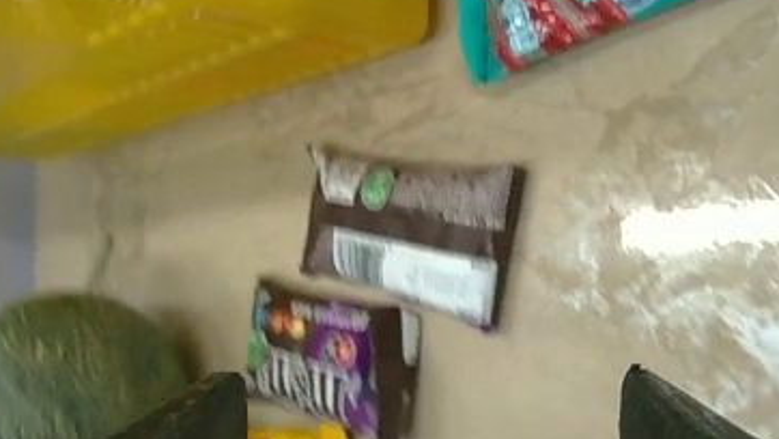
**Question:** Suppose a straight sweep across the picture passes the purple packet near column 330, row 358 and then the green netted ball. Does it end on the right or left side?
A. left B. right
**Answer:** A.

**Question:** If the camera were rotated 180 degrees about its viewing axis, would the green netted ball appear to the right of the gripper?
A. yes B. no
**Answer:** A.

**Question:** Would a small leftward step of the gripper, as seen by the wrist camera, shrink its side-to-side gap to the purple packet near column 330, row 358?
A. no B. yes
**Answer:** B.

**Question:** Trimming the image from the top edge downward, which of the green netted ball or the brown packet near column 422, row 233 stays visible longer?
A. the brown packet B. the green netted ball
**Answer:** B.

